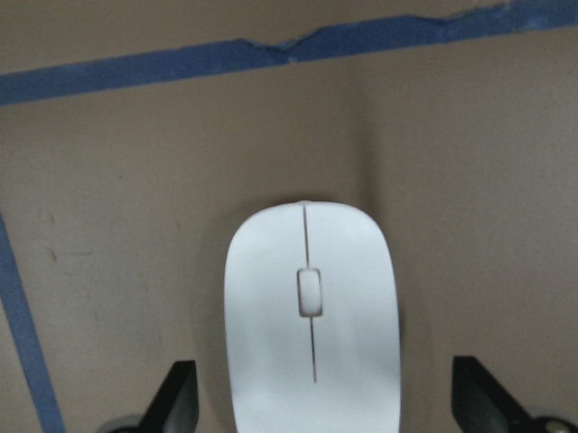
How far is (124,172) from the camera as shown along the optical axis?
5.80 inches

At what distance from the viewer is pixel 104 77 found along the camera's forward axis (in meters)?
0.140

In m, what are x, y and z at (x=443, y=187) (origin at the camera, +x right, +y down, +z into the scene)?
(0.052, -0.009, 0.145)

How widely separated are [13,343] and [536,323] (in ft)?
0.666

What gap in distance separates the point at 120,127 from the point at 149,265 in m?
0.051

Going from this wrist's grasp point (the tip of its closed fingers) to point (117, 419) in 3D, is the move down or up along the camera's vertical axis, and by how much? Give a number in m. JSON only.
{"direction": "down", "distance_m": 0.026}

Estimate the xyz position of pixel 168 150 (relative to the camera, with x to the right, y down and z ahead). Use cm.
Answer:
(-4.4, -2.2, 14.5)

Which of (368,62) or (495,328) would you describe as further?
(495,328)

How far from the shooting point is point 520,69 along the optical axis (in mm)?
136

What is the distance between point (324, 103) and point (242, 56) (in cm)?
3.1

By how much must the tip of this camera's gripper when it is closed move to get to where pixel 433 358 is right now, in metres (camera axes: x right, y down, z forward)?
(0.043, -0.004, 0.002)

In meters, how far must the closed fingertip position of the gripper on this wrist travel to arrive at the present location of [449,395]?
0.052

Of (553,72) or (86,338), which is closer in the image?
(553,72)

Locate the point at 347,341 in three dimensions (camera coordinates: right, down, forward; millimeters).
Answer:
(17, 42, 136)

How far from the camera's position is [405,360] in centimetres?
16.2

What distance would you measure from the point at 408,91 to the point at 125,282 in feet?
0.404

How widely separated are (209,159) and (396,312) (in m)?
0.081

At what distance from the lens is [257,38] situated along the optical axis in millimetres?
135

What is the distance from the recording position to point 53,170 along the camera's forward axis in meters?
0.148

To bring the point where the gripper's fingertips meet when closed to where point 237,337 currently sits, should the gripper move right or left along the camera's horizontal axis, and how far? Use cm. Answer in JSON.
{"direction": "left", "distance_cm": 2.9}

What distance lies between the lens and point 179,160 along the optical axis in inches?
5.74

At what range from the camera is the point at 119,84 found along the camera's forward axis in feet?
0.460

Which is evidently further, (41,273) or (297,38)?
(41,273)

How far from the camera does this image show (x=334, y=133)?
0.142 metres

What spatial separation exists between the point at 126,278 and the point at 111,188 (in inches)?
1.36
